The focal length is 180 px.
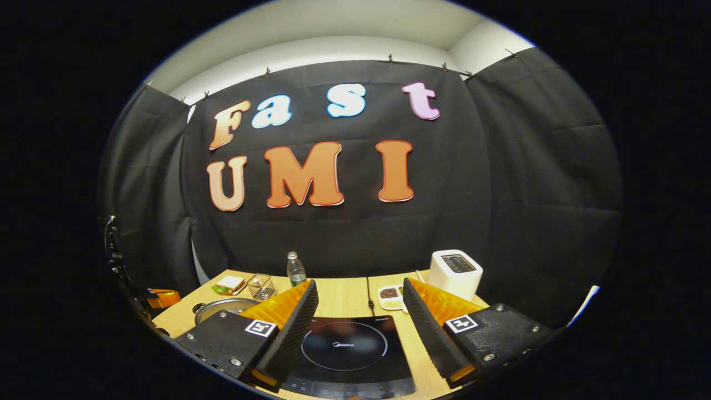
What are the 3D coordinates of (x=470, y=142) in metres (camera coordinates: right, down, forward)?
(0.638, -0.391, 0.785)

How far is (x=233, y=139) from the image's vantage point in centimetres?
75.8

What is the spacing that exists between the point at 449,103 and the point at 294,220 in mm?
1131

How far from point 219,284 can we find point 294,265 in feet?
1.386

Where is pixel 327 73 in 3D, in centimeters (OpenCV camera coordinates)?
(-16.6, -84.7, 74.0)

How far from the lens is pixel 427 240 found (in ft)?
2.718

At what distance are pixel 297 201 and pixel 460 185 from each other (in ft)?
2.693

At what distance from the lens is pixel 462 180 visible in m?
0.803

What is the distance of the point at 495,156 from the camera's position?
739 mm

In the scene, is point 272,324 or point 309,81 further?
point 309,81

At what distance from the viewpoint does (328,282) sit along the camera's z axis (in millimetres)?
713

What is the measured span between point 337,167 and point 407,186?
1.115ft

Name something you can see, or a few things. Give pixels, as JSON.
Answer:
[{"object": "cable", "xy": [369, 293]}, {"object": "cooktop", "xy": [344, 349]}, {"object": "pot", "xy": [222, 306]}]

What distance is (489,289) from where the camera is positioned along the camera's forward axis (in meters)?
0.713

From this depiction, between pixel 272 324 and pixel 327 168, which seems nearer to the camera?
pixel 272 324

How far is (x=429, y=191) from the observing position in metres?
0.810

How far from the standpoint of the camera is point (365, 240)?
0.823 metres

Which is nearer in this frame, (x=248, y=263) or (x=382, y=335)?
(x=382, y=335)
